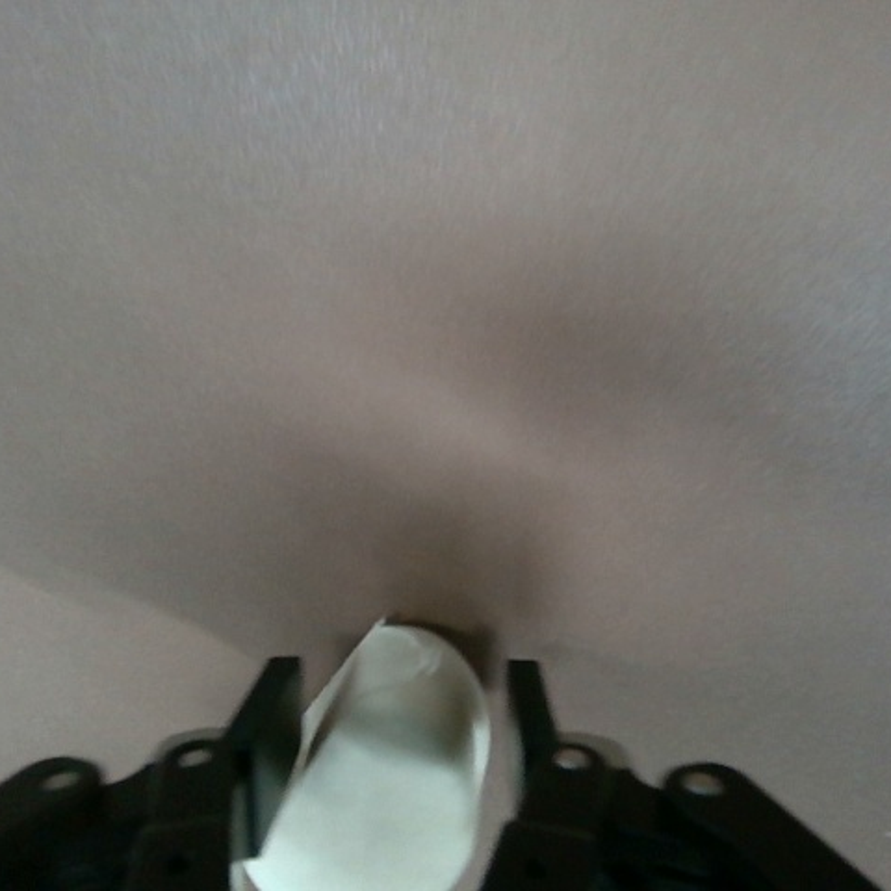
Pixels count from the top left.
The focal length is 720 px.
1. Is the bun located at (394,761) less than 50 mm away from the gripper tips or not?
yes
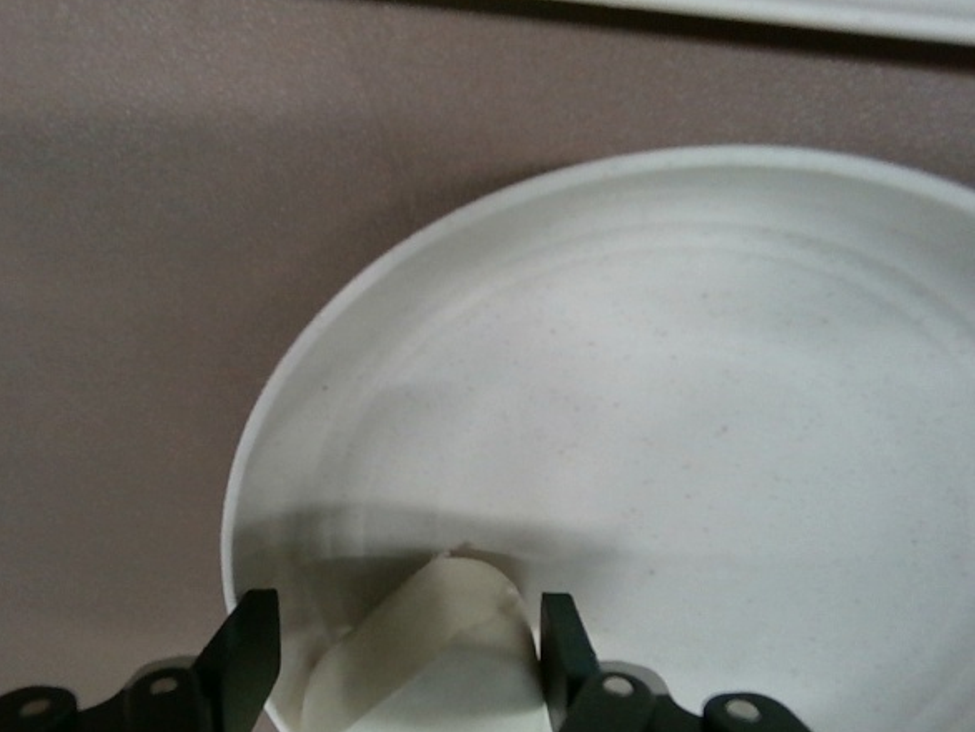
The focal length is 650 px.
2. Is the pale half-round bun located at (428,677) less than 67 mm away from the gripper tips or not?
yes
